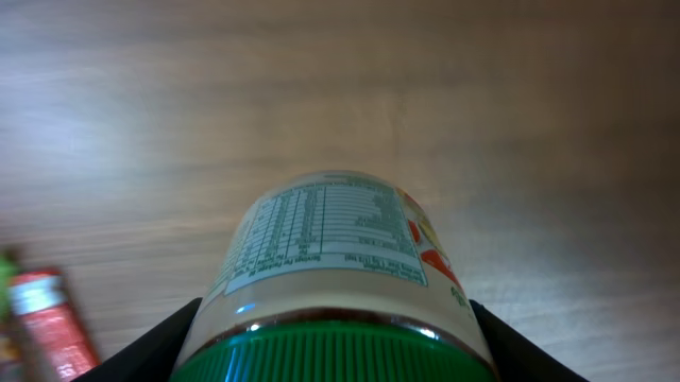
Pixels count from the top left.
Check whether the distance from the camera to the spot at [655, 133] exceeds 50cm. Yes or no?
No.

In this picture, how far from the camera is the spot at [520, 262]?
Looks like 32.1cm.

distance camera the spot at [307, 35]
26.6cm.

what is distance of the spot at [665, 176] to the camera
Estimated at 31.5cm.

